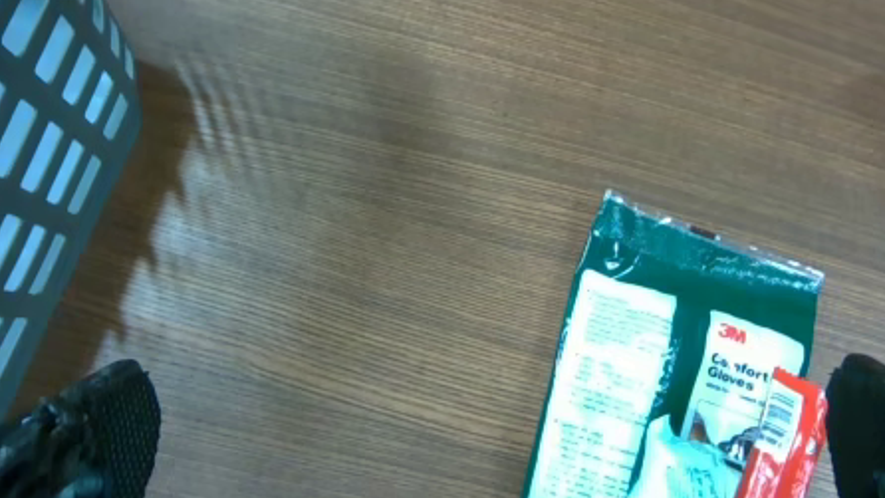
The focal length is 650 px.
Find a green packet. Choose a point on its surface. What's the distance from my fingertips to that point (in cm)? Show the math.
Where the fingertips would meet: pixel (486, 395), depth: about 9.5 cm
Green packet: pixel (693, 308), depth: about 34.4 cm
Forward = object depth - fingertip depth = 34.4 - 9.5 = 24.9 cm
Right of the fingertips: about 10.8 cm
Down from the fingertips: about 4.1 cm
Straight-line distance = sqrt(forward^2 + right^2 + down^2) = sqrt(24.9^2 + 10.8^2 + 4.1^2) = 27.4 cm
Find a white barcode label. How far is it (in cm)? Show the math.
Position in the image: (780, 417)
Edges: (772, 453), (788, 389)
Apparent size = sqrt((788 - 772)^2 + (453 - 389)^2) = 66 px
Actual size: about 3.3 cm
Depth = focal length * actual size / apparent size = 650 * 3.3 / 66 = 32.5 cm
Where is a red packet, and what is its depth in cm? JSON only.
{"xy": [780, 461], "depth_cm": 32.8}
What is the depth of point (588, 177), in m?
0.371
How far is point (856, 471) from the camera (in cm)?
8.3
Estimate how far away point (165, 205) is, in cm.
33.5
